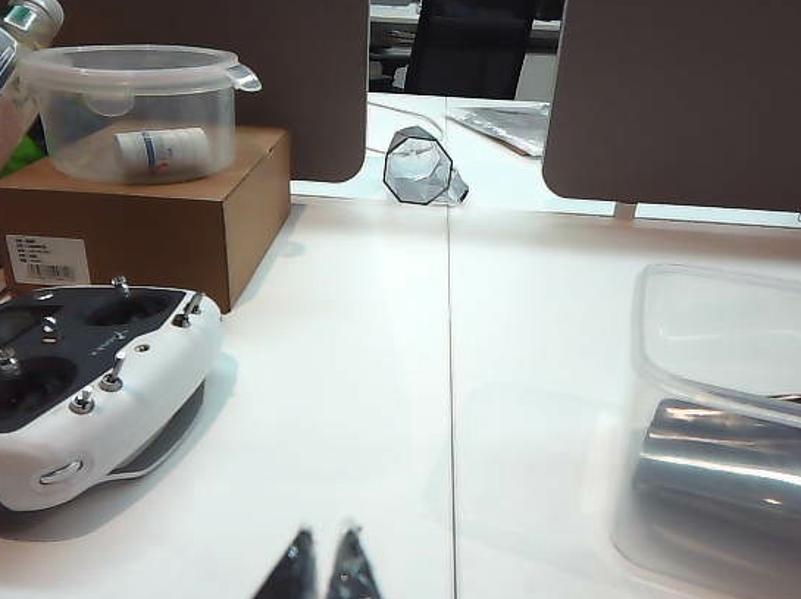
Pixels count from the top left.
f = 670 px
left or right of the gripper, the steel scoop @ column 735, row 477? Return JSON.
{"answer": "right"}
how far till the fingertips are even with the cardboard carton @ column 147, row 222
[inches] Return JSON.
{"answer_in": 14.6}
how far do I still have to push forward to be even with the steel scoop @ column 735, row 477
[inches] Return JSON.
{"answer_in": 7.2}
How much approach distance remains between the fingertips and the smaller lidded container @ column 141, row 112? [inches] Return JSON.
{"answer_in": 15.9}
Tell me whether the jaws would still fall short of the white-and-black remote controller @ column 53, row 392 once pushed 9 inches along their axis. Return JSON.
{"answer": false}
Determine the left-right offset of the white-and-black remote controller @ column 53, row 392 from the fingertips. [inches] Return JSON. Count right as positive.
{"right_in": -5.9}
